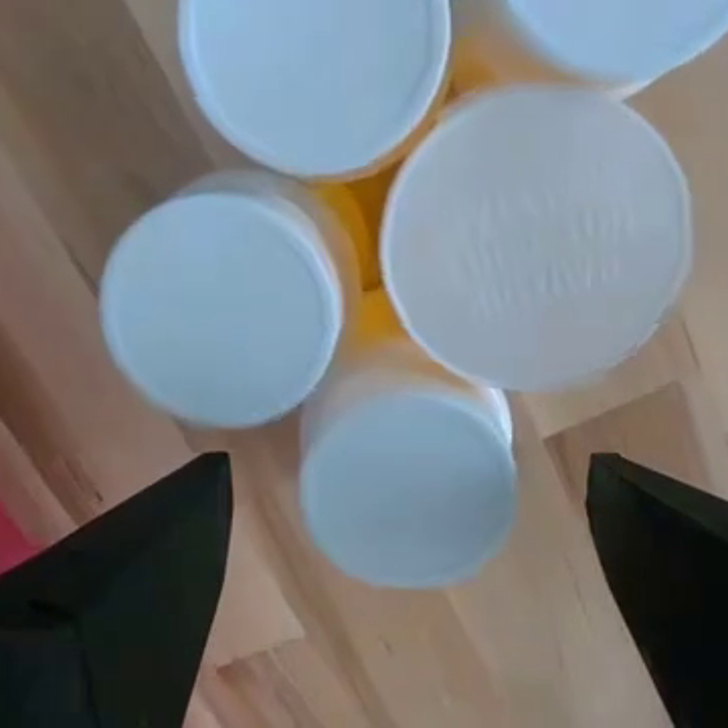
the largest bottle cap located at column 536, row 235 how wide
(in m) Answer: I'd say 0.045 meters.
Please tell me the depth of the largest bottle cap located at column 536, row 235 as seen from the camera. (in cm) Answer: That's 9.4 centimeters.
